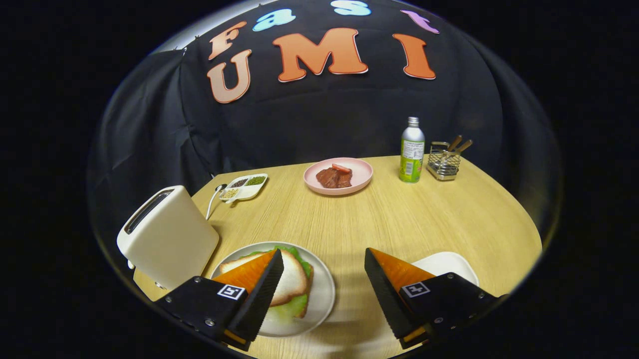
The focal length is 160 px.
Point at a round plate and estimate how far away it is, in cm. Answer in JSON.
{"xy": [362, 168], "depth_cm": 52.9}
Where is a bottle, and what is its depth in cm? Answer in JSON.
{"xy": [413, 140], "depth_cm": 35.4}
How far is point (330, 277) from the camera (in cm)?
18.8
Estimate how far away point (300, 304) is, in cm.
15.4
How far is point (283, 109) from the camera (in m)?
0.65
